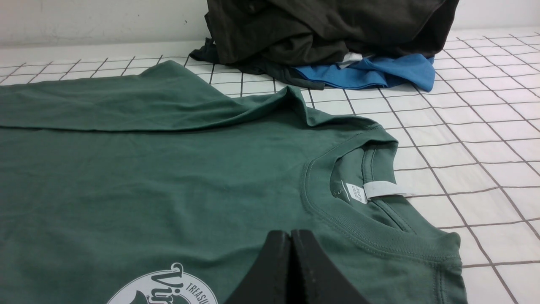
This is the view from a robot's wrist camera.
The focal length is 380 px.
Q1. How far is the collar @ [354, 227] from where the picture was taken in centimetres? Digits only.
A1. 30.9

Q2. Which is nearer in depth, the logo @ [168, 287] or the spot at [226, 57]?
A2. logo @ [168, 287]

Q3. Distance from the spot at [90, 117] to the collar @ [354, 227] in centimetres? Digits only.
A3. 36.7

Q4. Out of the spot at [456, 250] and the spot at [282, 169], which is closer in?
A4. spot at [456, 250]

